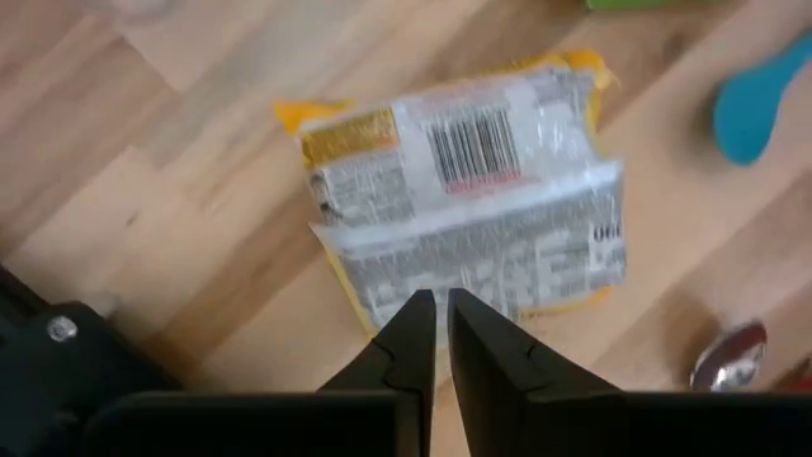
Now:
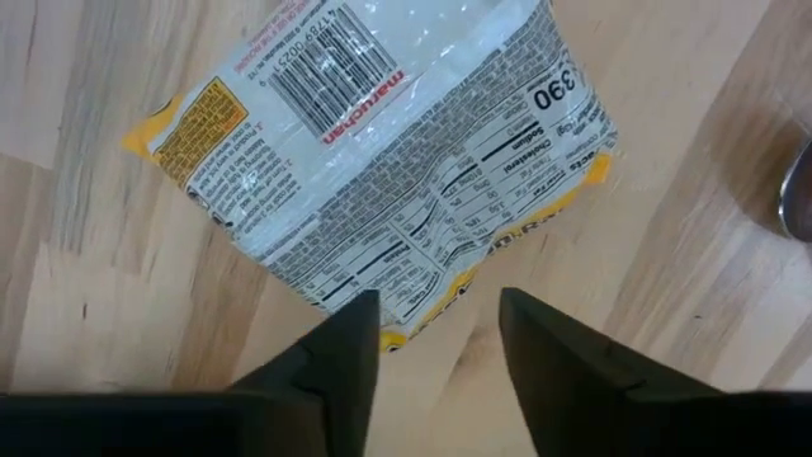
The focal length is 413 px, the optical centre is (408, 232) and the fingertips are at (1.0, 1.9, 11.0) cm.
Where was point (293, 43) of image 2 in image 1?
[458, 117]
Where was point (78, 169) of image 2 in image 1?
[205, 103]
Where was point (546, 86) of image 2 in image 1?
[605, 227]
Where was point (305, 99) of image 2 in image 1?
[446, 156]
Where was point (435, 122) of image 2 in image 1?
[531, 215]
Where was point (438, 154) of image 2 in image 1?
[519, 237]
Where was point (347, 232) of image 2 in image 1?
[428, 263]
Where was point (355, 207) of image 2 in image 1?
[445, 247]
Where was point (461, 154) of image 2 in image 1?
[531, 243]
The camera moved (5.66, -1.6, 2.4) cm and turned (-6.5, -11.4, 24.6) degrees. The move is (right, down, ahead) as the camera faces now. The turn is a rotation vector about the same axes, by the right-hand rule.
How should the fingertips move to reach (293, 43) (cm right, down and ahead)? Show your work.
Same point in image 1: (458, 117)
Lens distortion: small
With the camera's turn undone = (458, 117) rotated by (6.5, 11.4, -24.6) degrees = (478, 32)
Parallax in x = 478 - 293 = 185 px
Pixels from centre = 478 - 408 = 70 px
Depth = (focal length * move right - pixels from centre * move ahead) / parallax = (413 * 5.66 - 70 * 2.4) / 185 = (2337.58 - 168) / 185 = 2169.58 / 185 = 11.7 cm
Right of the camera = (x - centre x) * depth / focal length = (293 - 408) * 11.7 / 413 = -3.3 cm
Down from the camera = (y - centre y) * depth / focal length = (43 - 232) * 11.7 / 413 = -5.4 cm
From the fingertips = (right, down, depth) - fingertips = (-3.3, -5.4, 11.7) - (1.0, 1.9, 11.0) = (-4.3, -7.3, 0.7) cm
Between the fingers? no
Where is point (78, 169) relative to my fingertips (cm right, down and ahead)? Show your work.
Same point in image 1: (205, 103)
Lens distortion: small
With the camera's turn undone = (205, 103) rotated by (6.5, 11.4, -24.6) degrees = (251, 140)
Parallax in x = 251 - 78 = 173 px
Pixels from centre = 251 - 408 = -157 px
Depth = (focal length * move right - pixels from centre * move ahead) / parallax = (413 * 5.66 - (-157) * 2.4) / 173 = (2337.58 - (-376.8)) / 173 = 2714.38 / 173 = 15.7 cm
Right of the camera: about -12.7 cm
Down from the camera: about -2.4 cm
From the fingertips = (right, down, depth) - fingertips = (-12.7, -2.4, 15.7) - (1.0, 1.9, 11.0) = (-13.7, -4.3, 4.7) cm
Between the fingers? no
